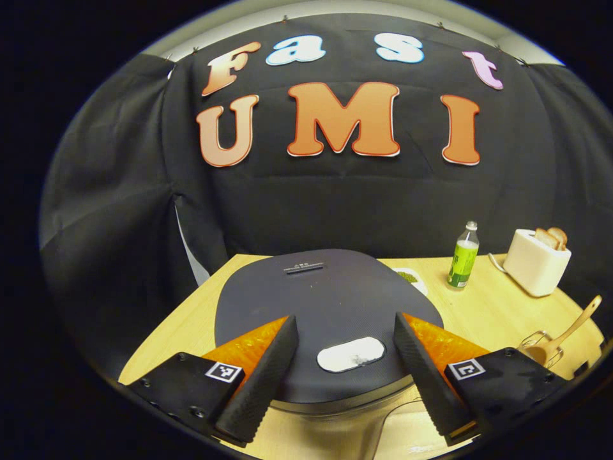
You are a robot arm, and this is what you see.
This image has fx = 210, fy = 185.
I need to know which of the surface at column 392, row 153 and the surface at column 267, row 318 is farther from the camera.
the surface at column 392, row 153
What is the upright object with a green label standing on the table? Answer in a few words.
A bottle
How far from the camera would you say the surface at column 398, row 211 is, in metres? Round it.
~0.66 metres
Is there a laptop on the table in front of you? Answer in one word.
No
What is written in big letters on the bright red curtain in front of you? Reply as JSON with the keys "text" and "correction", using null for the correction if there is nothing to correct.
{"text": "Fast UMI", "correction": "The curtain is black, not bright red."}
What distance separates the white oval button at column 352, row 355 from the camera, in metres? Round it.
~0.12 metres
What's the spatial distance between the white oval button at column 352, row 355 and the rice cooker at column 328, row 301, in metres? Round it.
~0.08 metres
